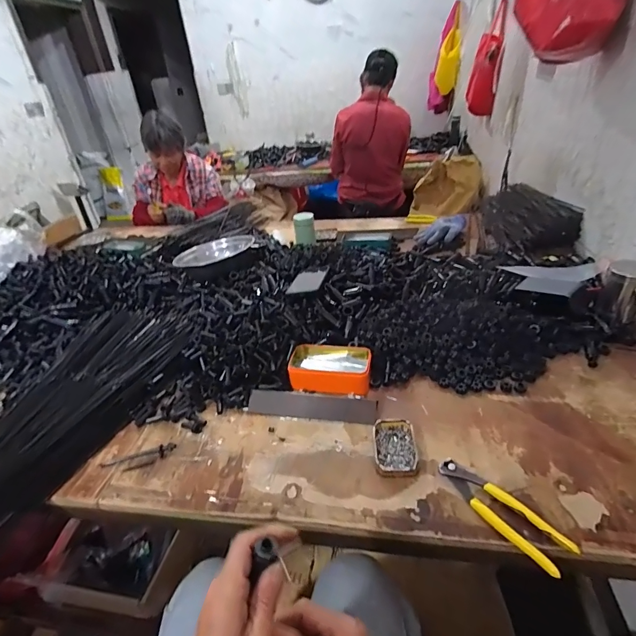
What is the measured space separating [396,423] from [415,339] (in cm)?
18.9

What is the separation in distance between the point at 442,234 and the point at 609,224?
389mm

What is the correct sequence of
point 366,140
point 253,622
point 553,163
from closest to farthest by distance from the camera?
point 253,622 < point 553,163 < point 366,140

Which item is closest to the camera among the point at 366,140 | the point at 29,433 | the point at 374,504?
the point at 374,504

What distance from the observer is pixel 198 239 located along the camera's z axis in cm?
114.2

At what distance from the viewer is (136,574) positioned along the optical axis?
967mm

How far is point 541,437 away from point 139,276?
0.96 meters

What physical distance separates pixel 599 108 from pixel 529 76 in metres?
0.53

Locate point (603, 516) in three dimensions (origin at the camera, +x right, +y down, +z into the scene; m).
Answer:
(0.336, 0.234, 0.452)

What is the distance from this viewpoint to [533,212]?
3.549 ft

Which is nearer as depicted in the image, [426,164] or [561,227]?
[561,227]

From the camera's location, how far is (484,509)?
47.0cm

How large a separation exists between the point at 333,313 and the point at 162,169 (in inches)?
48.85

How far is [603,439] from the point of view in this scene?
537mm

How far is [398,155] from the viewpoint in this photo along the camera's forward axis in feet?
5.95

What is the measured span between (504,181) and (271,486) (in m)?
1.45

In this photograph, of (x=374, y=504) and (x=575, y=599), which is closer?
(x=374, y=504)

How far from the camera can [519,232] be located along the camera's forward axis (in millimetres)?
1070

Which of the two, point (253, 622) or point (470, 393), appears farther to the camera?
point (470, 393)

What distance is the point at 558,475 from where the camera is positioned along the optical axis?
1.643 feet

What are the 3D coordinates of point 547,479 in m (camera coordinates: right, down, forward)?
(0.300, 0.211, 0.501)

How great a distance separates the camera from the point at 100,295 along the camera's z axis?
95.0 centimetres

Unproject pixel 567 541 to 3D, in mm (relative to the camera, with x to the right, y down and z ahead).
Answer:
(276, 248, 425)
